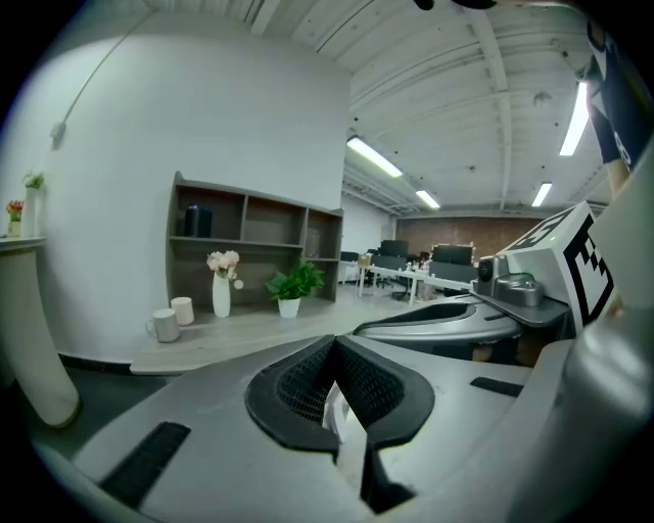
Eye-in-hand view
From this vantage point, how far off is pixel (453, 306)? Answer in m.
0.109 meters

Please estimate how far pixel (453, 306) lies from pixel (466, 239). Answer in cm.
553.0 centimeters

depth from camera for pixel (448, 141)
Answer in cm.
165.1 centimeters

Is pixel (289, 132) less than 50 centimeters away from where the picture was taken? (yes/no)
No

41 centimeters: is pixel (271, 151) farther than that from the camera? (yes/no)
Yes

